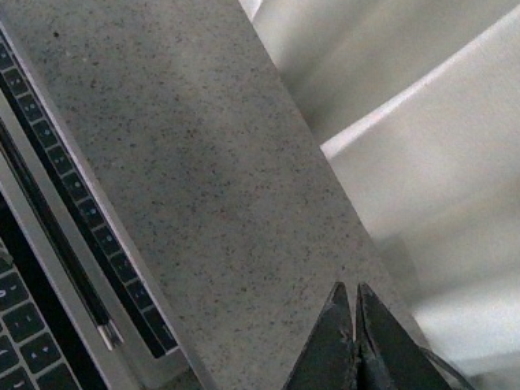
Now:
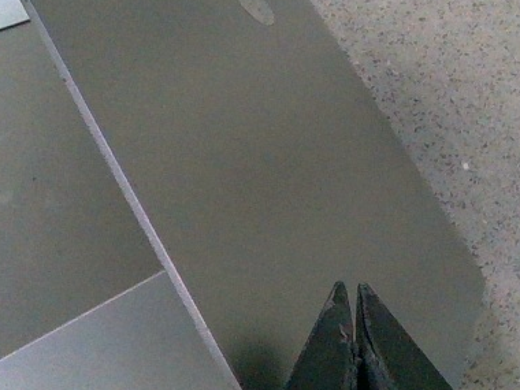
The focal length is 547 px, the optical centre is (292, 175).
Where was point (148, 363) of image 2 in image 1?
out of view
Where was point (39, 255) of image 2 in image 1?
out of view
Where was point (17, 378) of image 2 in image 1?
out of view
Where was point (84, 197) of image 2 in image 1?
out of view
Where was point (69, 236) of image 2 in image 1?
out of view
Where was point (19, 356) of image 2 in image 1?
out of view
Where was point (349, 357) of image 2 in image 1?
on the gripper
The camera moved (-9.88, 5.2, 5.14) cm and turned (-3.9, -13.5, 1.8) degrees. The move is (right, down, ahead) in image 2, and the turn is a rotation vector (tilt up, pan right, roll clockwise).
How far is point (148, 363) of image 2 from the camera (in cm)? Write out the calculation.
Match in image 1: out of view, so can't triangulate
Depth ≈ 21.8 cm
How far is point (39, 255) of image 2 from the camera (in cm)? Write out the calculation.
Match in image 1: out of view, so can't triangulate
Depth ≈ 22.0 cm
